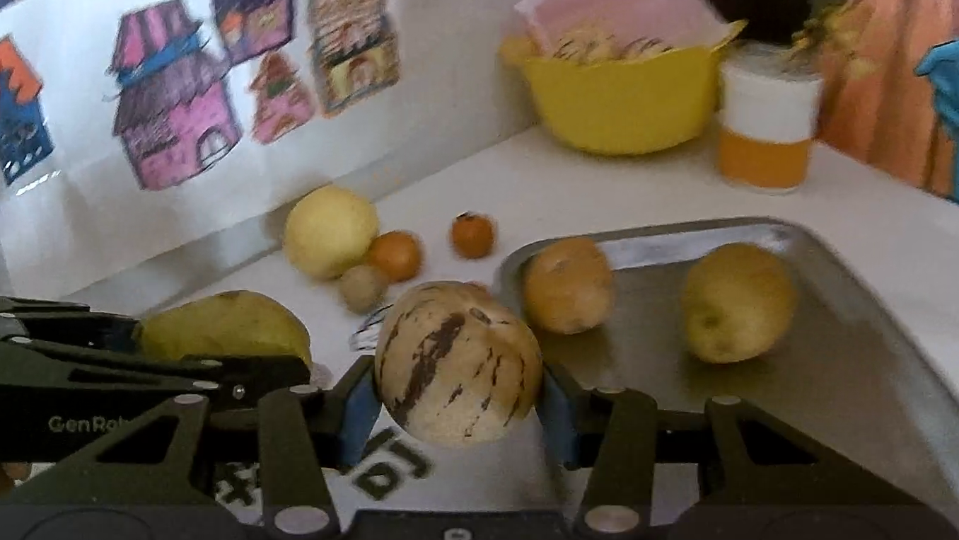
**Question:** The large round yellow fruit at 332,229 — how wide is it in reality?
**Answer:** 2 in.

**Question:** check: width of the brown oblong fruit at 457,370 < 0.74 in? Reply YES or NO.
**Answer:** NO.

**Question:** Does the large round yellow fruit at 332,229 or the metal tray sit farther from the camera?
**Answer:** The large round yellow fruit.

